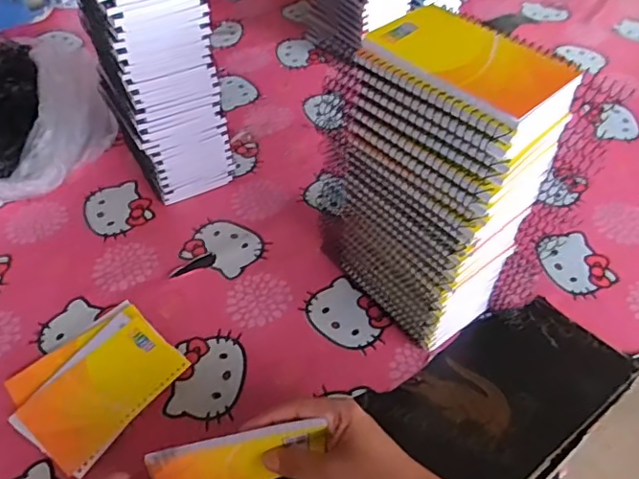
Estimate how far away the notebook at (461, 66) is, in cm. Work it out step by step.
Endpoints: (383, 26), (549, 98)
True size ≈ 12.4 cm
Size in the image = √((549 − 383)² + (98 − 26)²) = 181 px
Focal length ≈ 550 px
Distance = focal length × true size ÷ size in the image = 550 × 12.4 ÷ 181 = 37.7 cm
